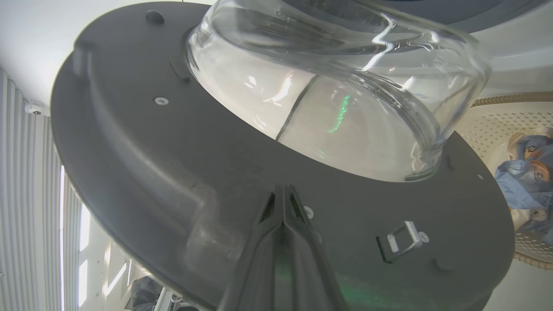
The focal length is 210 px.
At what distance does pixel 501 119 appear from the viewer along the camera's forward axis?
1.288 ft

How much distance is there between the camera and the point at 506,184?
322 millimetres

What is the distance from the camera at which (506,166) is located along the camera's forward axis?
0.319 meters

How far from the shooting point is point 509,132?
0.406m

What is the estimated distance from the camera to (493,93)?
347mm

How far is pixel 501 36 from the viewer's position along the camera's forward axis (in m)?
0.236

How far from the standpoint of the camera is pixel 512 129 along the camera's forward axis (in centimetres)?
40.0
